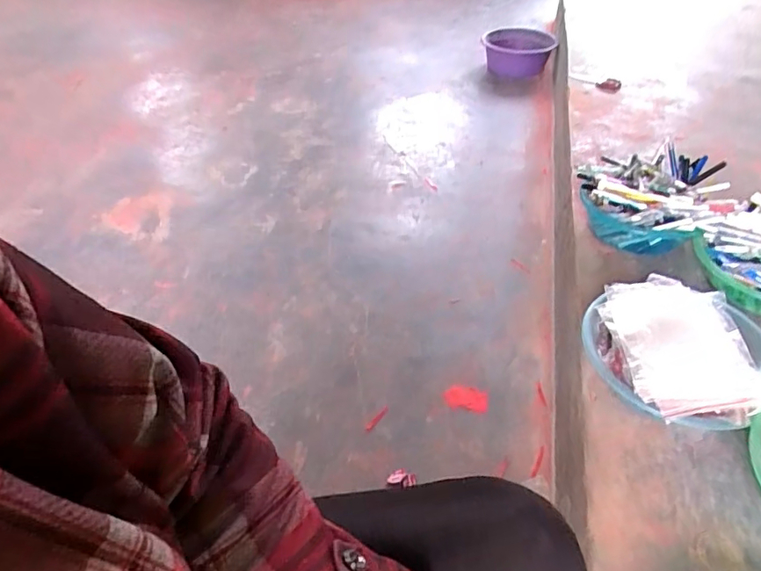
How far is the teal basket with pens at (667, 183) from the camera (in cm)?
91.5
